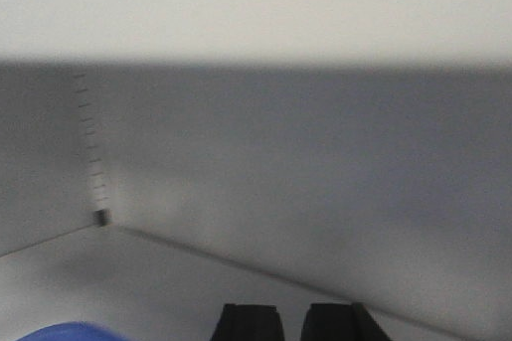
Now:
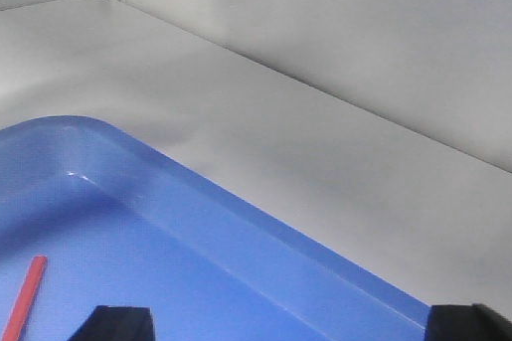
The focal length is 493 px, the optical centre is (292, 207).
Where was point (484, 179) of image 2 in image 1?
hidden
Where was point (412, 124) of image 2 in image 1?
[323, 292]
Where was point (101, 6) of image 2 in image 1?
[97, 233]
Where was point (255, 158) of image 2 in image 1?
[196, 335]
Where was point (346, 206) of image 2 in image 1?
out of view
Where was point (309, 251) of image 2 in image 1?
out of view
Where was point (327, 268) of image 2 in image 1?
out of view
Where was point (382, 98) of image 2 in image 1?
[299, 275]
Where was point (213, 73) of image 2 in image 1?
[175, 273]
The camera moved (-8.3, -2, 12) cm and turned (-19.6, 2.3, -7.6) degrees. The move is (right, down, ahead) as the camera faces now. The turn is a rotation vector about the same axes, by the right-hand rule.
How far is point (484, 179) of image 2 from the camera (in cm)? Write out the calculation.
Match in image 1: hidden, so can't triangulate
Depth by eye ≈ 34.2 cm
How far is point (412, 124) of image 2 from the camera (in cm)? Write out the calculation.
Match in image 1: (323, 292)
Lens distortion: small
With the camera's turn undone = (323, 292) rotated by (19.6, -2.3, 7.6) degrees = (303, 124)
Disparity in x = 303 − 412 = -109 px
Pixels from centre = 303 − 292 = 11 px
Depth = (focal length × move right − pixels from centre × move ahead) / disparity = (493 × (-8.3) − 11 × 12) / (-109) = (-4091.9 − 132) / (-109) = -4223.9 / (-109) = 38.8 cm
